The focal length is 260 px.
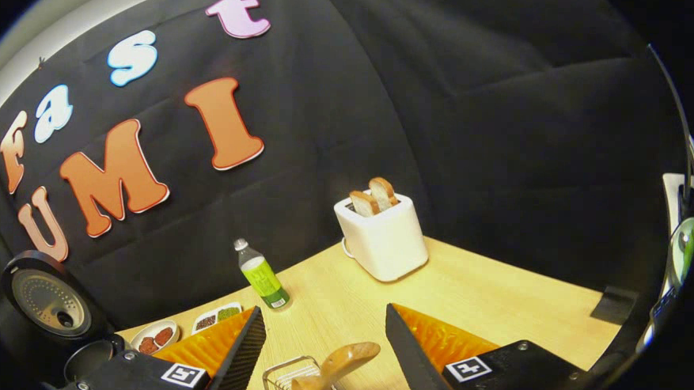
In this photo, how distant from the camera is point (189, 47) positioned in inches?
22.32

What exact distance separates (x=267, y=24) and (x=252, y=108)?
0.383 m

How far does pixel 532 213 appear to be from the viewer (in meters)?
0.600

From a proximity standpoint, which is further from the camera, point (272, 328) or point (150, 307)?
point (150, 307)

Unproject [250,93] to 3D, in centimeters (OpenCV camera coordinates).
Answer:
(-28.5, -35.3, 67.2)

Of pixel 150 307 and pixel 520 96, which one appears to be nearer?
pixel 520 96

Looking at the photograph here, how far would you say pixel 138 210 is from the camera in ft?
1.859

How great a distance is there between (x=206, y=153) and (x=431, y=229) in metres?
0.868

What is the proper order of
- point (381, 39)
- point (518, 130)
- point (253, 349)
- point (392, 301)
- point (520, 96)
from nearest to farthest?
1. point (253, 349)
2. point (392, 301)
3. point (520, 96)
4. point (518, 130)
5. point (381, 39)

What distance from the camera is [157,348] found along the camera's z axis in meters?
0.400

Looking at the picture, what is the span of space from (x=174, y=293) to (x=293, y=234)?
0.479 m

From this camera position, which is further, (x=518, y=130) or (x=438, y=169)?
(x=438, y=169)

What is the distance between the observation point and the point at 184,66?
57.3cm

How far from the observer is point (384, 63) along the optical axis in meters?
0.787

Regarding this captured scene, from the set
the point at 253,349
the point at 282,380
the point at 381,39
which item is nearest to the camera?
the point at 253,349

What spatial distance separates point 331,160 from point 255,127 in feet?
0.863

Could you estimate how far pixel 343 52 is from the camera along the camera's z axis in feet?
2.512

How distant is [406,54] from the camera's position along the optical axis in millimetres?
701

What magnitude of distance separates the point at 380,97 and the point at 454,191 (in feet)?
1.481

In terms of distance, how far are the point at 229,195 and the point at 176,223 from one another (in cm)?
19.9

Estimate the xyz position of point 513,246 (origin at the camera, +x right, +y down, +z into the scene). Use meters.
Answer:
(0.556, 0.186, 0.687)

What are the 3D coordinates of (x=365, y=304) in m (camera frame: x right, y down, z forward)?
(0.041, 0.236, 0.440)

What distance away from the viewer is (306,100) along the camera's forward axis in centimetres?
74.0
